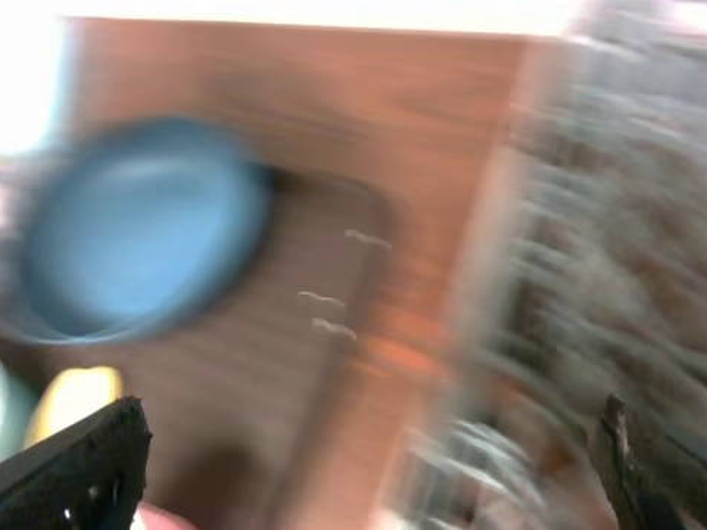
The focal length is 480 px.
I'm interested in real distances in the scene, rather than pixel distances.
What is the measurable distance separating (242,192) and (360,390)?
20.1 centimetres

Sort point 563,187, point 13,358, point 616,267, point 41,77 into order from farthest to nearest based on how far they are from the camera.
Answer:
1. point 41,77
2. point 13,358
3. point 563,187
4. point 616,267

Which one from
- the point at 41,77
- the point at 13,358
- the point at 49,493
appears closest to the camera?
the point at 49,493

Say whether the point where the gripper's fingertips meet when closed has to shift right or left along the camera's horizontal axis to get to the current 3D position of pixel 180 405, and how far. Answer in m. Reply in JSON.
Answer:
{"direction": "left", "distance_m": 0.122}

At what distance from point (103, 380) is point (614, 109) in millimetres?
439

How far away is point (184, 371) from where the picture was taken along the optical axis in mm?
349

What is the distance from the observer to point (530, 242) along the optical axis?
34.2 cm

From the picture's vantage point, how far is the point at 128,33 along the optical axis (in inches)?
24.28

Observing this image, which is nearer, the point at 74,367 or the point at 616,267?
the point at 616,267

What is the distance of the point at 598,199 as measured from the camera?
337 millimetres

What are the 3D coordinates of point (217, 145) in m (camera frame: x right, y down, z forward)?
(-0.117, -0.103, 0.413)

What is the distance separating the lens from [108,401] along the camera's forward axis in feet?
1.105

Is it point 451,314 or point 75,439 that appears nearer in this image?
point 75,439

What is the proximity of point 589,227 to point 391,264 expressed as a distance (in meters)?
0.142

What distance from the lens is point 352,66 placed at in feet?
1.615

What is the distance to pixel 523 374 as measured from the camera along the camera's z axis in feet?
0.976

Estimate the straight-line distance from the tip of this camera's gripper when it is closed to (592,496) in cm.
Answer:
22.0

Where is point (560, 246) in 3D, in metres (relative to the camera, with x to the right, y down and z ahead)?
(0.145, -0.013, 0.330)

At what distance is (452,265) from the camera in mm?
351

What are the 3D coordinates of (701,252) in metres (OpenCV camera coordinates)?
(0.226, -0.008, 0.302)

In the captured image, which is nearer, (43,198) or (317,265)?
(317,265)

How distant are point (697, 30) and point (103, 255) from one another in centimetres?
50.6

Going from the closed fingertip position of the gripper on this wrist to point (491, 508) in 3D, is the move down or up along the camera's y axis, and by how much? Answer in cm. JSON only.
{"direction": "down", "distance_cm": 10.0}

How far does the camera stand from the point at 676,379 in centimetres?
26.7

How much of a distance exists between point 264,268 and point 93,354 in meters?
0.146

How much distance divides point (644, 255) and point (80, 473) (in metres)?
0.334

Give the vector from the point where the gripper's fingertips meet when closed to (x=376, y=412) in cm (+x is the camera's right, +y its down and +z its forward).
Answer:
(1.3, 6.1, 21.2)
